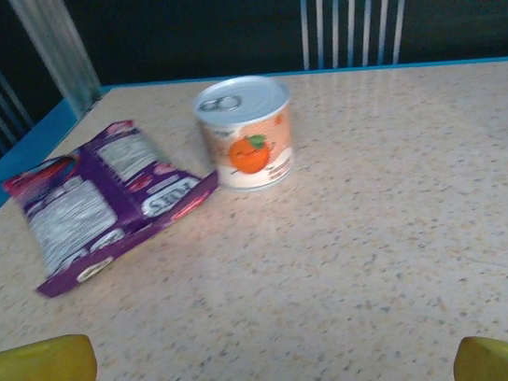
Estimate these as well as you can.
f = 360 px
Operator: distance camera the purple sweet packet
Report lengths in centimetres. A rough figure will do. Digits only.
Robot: 27
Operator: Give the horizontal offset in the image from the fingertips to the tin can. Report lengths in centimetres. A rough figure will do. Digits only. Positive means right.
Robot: -2
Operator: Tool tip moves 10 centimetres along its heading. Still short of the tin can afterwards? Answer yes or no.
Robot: yes
